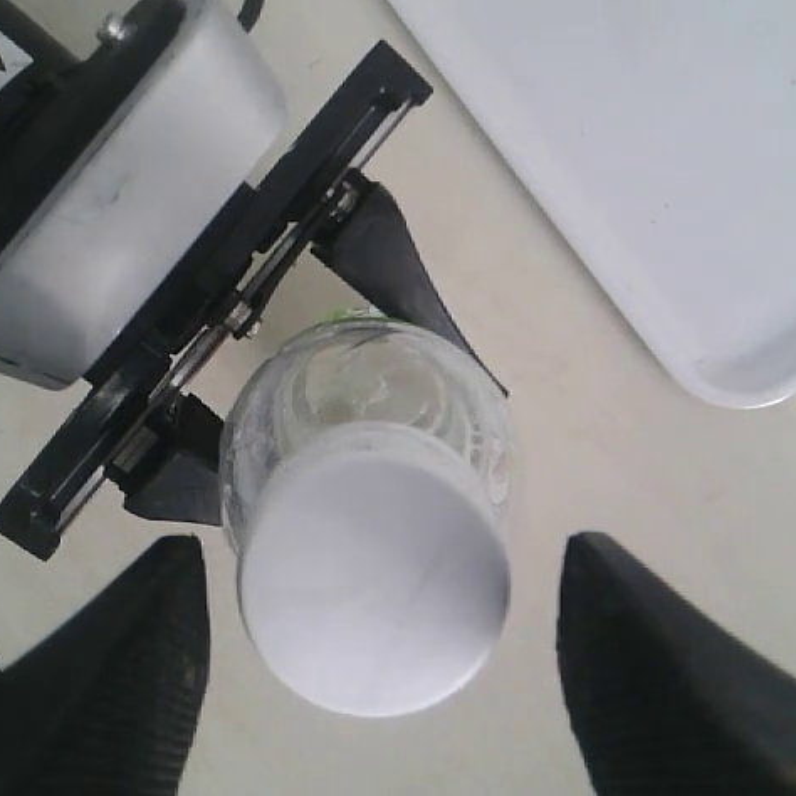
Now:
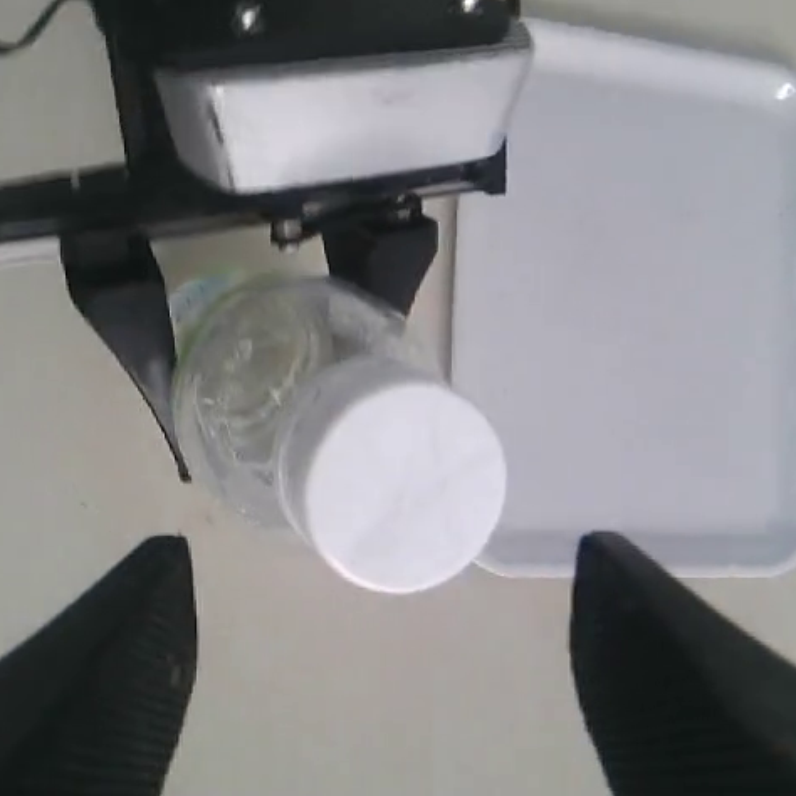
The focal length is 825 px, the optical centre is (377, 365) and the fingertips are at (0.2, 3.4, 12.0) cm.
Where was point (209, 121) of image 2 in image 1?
out of view
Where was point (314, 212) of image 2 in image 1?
[249, 283]
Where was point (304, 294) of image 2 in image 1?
[273, 373]
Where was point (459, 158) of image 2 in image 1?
[258, 157]
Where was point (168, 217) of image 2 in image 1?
[160, 375]
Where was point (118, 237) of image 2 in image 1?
[140, 426]
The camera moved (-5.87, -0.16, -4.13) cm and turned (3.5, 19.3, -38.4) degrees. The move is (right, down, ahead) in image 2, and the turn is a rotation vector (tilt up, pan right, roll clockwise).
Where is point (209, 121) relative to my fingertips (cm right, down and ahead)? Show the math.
Match in image 1: out of view, so can't triangulate
Estimated depth ~ 15.4 cm
Right of the camera = (x - centre x) * depth / focal length = (209 - 377) * 15.4 / 825 = -3.1 cm
Down from the camera = (y - centre y) * depth / focal length = (121 - 365) * 15.4 / 825 = -4.6 cm
From the fingertips = (right, down, depth) - fingertips = (-3.1, -4.6, 15.4) - (0.2, 3.4, 12.0) = (-3.3, -8.0, 3.4) cm
Between the fingers? no
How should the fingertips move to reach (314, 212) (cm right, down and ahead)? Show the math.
Match in image 1: (249, 283)
Lens distortion: small
With the camera's turn undone = (249, 283) rotated by (-3.5, -19.3, 38.4) degrees = (35, 161)
Disparity in x = 35 - 314 = -279 px
Pixels from centre = 35 - 377 = -342 px
Depth = (focal length * move right - pixels from centre * move ahead) / disparity = (825 * (-5.87) - (-342) * (-4.13)) / (-279) = (-4842.75 - 1412.46) / (-279) = -6255.21 / (-279) = 22.4 cm
Right of the camera = (x - centre x) * depth / focal length = (314 - 377) * 22.4 / 825 = -1.7 cm
Down from the camera = (y - centre y) * depth / focal length = (212 - 365) * 22.4 / 825 = -4.2 cm
From the fingertips = (right, down, depth) - fingertips = (-1.7, -4.2, 22.4) - (0.2, 3.4, 12.0) = (-1.9, -7.6, 10.4) cm
Between the fingers? no
